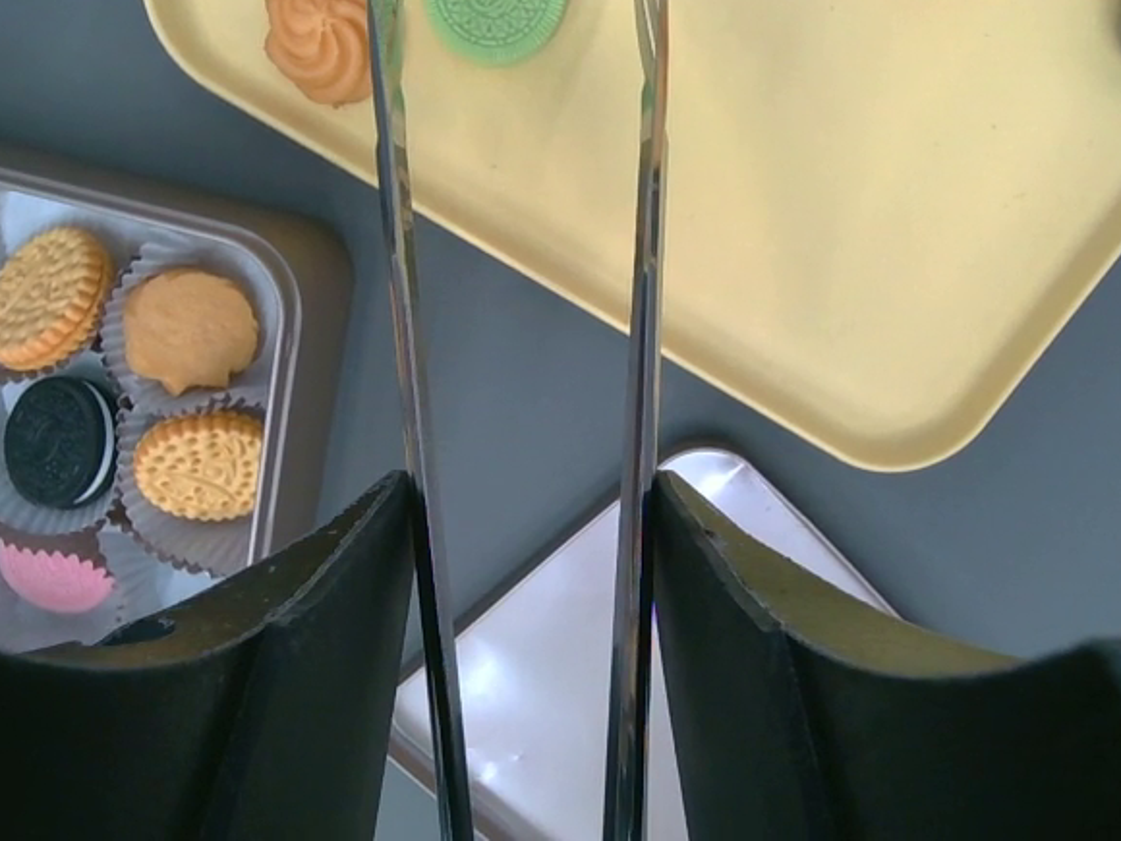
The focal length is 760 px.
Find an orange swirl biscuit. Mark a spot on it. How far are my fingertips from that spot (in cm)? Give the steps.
Where the fingertips would meet: pixel (531, 486), depth: about 14.9 cm
Orange swirl biscuit: pixel (316, 10), depth: about 22.4 cm
Forward = object depth - fingertip depth = 22.4 - 14.9 = 7.5 cm
Right of the fingertips: about -6.6 cm
Down from the fingertips: about -13.1 cm
Distance = sqrt(forward^2 + right^2 + down^2) = sqrt(7.5^2 + (-6.6)^2 + (-13.1)^2) = 16.5 cm
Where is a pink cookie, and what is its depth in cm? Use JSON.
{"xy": [62, 584], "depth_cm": 27.0}
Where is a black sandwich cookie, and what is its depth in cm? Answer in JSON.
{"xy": [58, 430], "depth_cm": 25.7}
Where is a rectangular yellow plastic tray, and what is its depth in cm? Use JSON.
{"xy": [922, 130], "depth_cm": 24.0}
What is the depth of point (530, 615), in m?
0.295
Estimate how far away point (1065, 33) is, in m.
0.230
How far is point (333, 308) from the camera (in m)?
0.241
